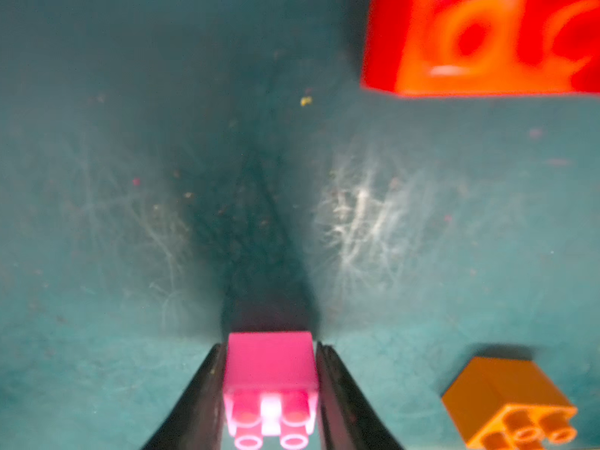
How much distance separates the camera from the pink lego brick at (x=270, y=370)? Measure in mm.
About 85mm.
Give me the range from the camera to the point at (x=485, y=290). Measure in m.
About 0.105m.
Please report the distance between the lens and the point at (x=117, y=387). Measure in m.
About 0.108m.
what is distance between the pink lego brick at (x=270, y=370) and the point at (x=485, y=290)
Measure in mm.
About 85mm.
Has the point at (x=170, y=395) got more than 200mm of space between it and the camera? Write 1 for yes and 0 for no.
0
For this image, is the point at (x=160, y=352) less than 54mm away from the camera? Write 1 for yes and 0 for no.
0
